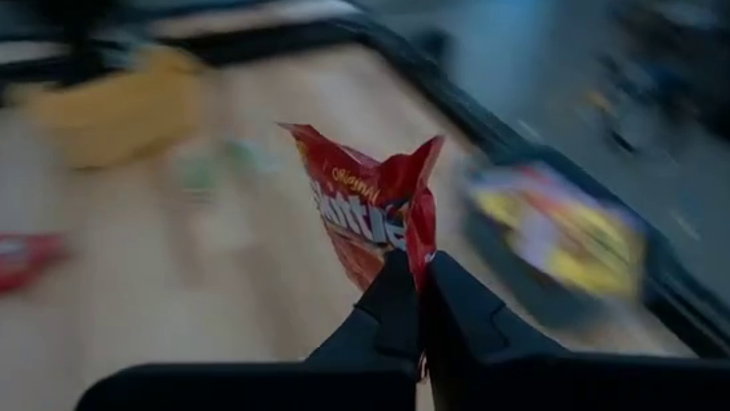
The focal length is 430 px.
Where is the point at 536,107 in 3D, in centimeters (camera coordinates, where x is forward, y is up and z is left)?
(212.1, 48.7, -84.5)

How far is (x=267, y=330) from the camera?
309 mm

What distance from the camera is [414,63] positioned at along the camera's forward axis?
1.891 feet

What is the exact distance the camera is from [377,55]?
61.9 centimetres

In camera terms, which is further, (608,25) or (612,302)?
(608,25)

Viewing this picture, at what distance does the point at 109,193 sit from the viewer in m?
0.40

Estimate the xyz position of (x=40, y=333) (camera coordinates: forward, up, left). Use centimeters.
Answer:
(29.9, -8.9, 22.5)

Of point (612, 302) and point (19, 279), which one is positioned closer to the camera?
point (612, 302)

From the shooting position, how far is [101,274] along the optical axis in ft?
1.10

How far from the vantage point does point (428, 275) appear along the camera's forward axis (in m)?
0.09

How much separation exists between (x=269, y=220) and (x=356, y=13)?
17.55 inches

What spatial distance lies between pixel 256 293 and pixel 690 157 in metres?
2.16

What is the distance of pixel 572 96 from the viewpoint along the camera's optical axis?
2.20 meters

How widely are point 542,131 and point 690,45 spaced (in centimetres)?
126.4

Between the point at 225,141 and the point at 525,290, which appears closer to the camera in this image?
the point at 525,290

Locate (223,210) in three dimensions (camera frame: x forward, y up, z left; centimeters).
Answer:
(39.0, -0.5, 12.8)

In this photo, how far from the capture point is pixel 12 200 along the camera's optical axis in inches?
15.28

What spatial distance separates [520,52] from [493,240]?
8.339 feet

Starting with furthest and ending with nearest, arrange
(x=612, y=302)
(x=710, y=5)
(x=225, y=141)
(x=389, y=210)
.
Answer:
(x=710, y=5) → (x=225, y=141) → (x=612, y=302) → (x=389, y=210)

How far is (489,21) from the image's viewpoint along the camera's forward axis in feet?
9.38

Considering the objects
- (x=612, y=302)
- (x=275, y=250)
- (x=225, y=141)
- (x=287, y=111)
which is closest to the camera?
(x=612, y=302)

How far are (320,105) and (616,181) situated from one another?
5.290 feet

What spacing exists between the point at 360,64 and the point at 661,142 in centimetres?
187.0
